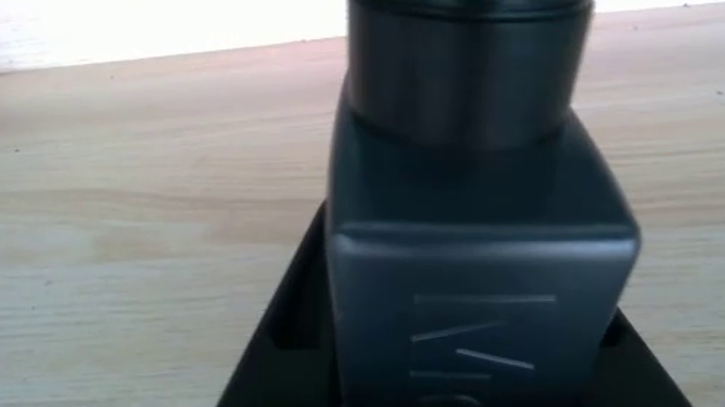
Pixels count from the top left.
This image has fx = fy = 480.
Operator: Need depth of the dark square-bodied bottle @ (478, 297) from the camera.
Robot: I'd say 5.9 centimetres.
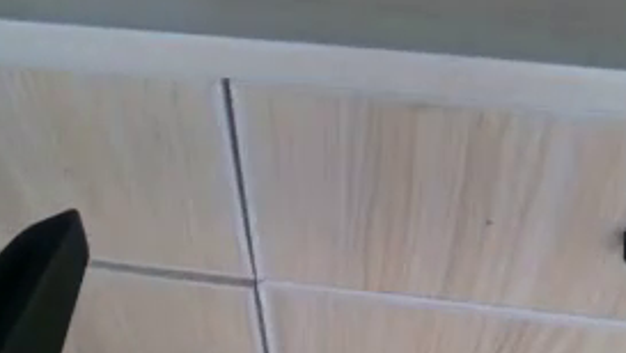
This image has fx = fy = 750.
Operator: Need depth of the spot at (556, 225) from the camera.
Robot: I'd say 33.7 centimetres.
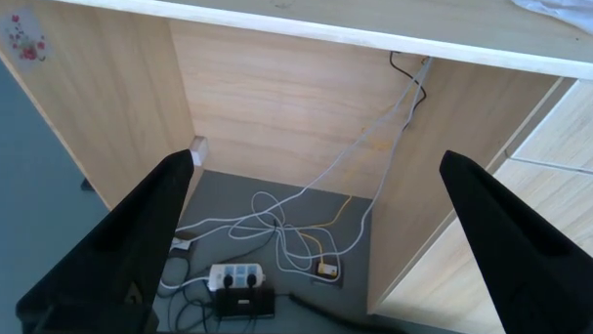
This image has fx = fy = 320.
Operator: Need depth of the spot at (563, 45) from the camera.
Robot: I'd say 35.0 centimetres.
